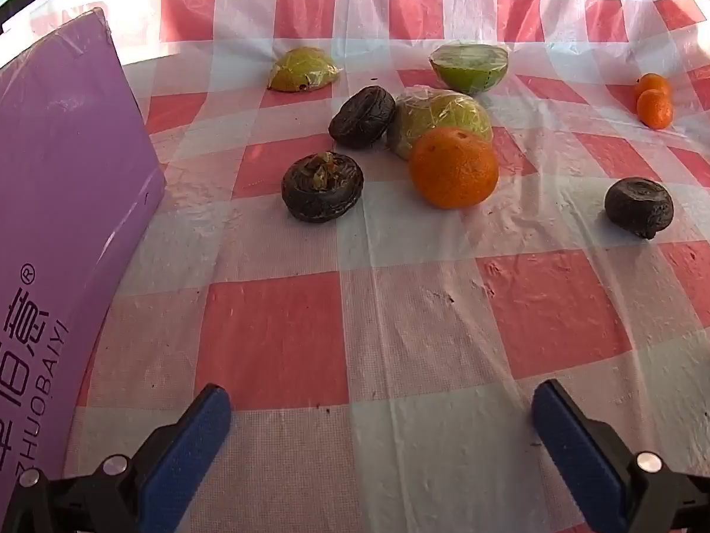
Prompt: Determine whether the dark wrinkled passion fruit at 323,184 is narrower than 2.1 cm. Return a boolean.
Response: False

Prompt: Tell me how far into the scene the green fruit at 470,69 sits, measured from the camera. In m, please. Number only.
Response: 0.218

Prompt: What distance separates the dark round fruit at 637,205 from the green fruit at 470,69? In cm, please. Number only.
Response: 14.8

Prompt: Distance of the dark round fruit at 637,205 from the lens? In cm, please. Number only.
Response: 14.4

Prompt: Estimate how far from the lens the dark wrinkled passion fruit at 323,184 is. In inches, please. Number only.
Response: 5.9

